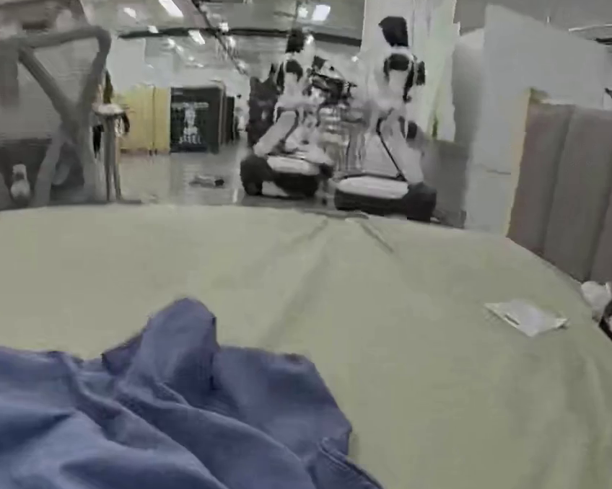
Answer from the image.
camera-to-spot at pixel column 278, row 21 distance: 674 centimeters.
camera-to-spot at pixel column 281, row 72 distance: 344 centimeters.
camera-to-spot at pixel column 141, row 445 distance: 19 centimeters.
camera-to-spot at pixel column 320, row 199 distance: 370 centimeters.
camera-to-spot at pixel column 204, row 471 distance: 16 centimeters.
camera-to-spot at pixel column 291, row 12 distance: 668 centimeters.
